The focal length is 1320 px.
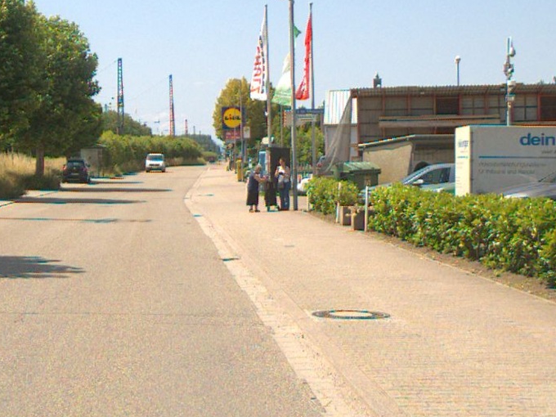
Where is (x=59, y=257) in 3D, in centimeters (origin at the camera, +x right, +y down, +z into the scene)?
(-359, 77, 2154)

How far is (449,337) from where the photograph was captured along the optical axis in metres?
11.6

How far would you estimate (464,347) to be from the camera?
11.0 m

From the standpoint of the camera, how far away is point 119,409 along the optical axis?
328 inches

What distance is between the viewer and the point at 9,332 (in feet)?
39.1

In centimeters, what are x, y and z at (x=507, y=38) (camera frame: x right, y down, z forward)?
(762, -541, 4458)

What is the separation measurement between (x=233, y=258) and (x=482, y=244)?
3.98 metres

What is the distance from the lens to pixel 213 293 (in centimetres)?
1602

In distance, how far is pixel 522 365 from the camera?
10.0 meters

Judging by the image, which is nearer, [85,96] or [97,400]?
[97,400]

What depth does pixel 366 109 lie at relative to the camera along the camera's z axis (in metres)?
74.6

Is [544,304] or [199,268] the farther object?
[199,268]

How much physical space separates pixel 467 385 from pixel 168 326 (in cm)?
417

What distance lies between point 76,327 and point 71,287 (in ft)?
13.8

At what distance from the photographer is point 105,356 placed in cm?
1066

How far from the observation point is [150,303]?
14.6m

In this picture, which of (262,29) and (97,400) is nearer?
(97,400)

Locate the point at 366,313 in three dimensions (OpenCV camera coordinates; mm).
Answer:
(877, 1000, 13370)

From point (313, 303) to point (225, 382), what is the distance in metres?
4.89

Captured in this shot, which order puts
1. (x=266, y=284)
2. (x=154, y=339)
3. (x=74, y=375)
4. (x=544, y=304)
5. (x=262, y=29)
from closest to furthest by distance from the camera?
(x=74, y=375) → (x=154, y=339) → (x=544, y=304) → (x=266, y=284) → (x=262, y=29)

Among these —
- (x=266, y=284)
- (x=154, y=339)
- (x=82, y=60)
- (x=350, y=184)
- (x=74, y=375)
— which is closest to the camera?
(x=74, y=375)

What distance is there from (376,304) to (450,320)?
5.16ft

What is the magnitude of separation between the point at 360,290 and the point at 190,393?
6.98 m
